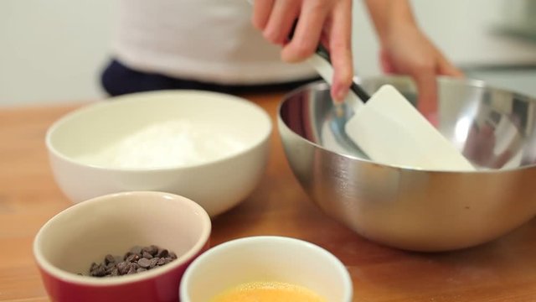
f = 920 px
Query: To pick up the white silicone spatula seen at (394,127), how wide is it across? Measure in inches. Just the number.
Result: 2.2
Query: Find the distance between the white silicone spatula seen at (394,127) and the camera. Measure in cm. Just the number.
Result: 76.4
